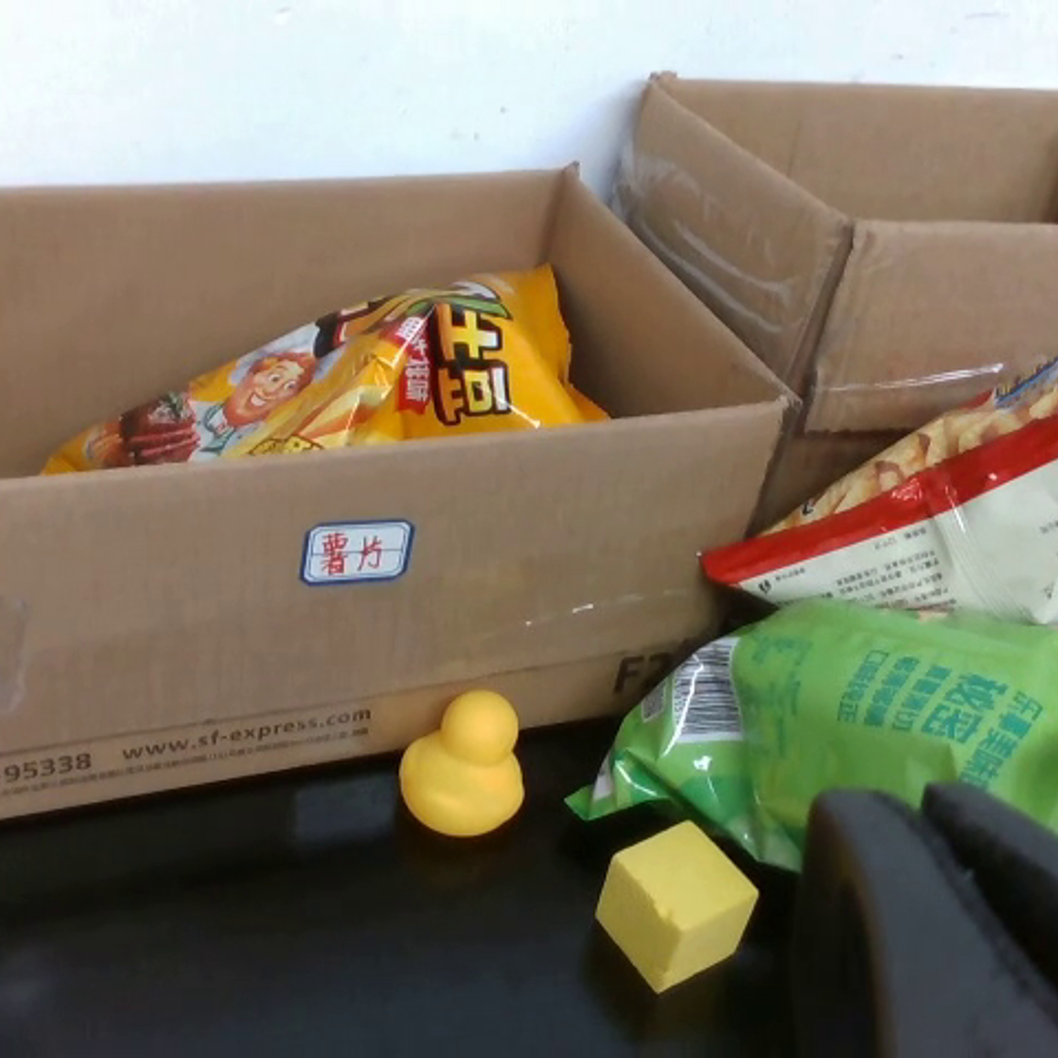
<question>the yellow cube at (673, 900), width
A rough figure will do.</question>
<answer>It measures about 5 centimetres.</answer>
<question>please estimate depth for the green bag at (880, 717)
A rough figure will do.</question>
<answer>The camera is 43 centimetres from the green bag at (880, 717).</answer>
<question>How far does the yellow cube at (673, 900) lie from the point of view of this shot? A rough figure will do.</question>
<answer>Roughly 45 centimetres.</answer>
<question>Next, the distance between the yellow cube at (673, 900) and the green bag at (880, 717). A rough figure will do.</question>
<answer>I'd say 9 centimetres.</answer>
